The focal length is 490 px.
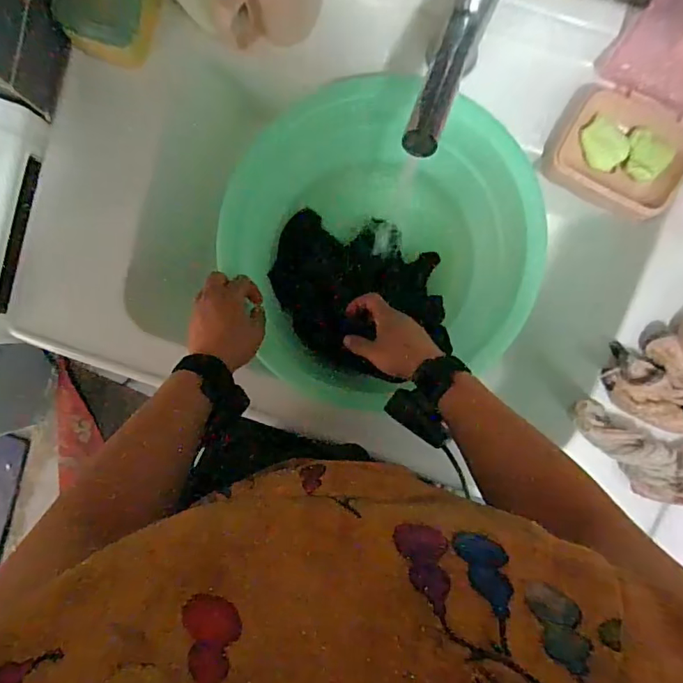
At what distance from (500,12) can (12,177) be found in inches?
21.12

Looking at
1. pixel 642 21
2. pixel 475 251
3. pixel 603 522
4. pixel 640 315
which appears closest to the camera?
pixel 603 522

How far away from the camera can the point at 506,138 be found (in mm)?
537

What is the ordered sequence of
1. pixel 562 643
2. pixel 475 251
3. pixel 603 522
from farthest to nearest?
pixel 475 251 → pixel 603 522 → pixel 562 643

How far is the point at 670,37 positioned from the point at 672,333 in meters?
0.269

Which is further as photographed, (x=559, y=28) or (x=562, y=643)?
(x=559, y=28)

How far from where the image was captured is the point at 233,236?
1.816ft

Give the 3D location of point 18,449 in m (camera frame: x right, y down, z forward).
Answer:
(-0.969, 0.323, 1.343)

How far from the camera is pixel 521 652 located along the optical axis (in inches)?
6.30

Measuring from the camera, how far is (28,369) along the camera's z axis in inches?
51.44

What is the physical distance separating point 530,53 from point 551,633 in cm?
55.8

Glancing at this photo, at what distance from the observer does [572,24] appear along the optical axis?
549mm

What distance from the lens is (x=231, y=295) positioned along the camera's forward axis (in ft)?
1.671

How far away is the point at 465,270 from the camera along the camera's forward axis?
0.646 meters

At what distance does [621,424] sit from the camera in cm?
54.2

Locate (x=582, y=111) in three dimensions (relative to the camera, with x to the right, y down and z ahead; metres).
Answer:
(0.233, -0.220, 0.542)

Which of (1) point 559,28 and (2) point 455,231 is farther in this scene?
(2) point 455,231

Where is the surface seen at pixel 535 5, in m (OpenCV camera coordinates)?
(0.186, -0.324, 0.549)

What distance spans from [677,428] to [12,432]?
59.87 inches

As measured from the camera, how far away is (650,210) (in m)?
0.541

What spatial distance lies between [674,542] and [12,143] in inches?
32.81

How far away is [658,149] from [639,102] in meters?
0.049

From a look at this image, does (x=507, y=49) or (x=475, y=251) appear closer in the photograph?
(x=507, y=49)
